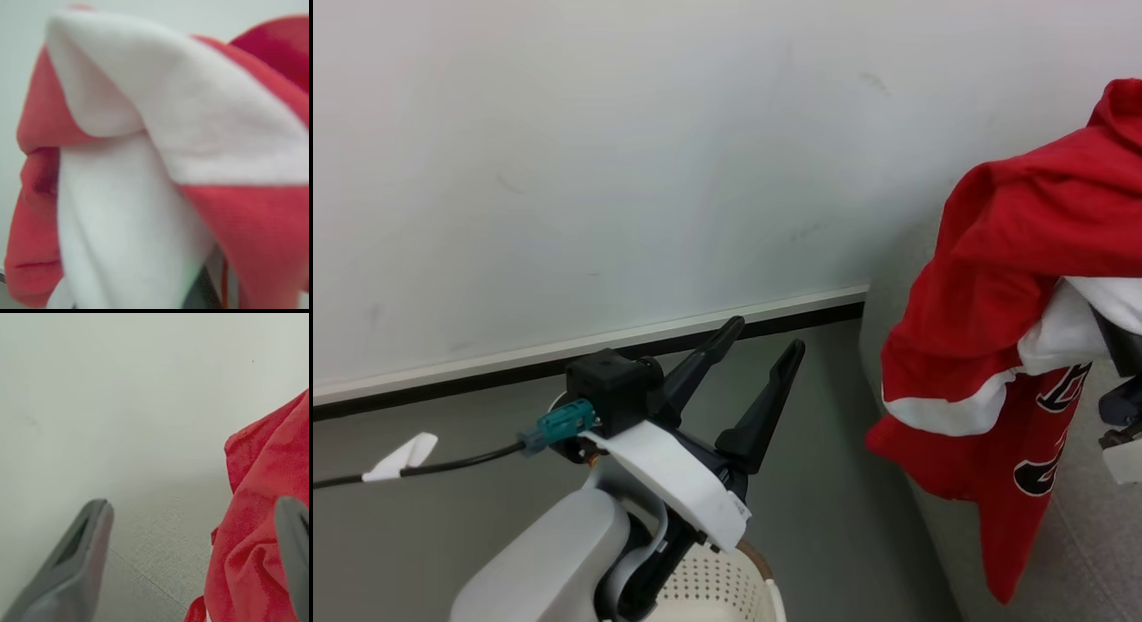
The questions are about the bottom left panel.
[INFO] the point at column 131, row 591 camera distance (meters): 0.51
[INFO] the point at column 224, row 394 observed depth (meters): 0.89
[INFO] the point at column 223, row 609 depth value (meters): 0.22
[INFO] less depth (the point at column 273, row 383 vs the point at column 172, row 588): point at column 172, row 588
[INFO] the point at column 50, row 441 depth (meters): 0.61
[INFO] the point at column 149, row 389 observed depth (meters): 0.72
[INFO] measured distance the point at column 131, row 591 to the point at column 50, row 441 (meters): 0.26
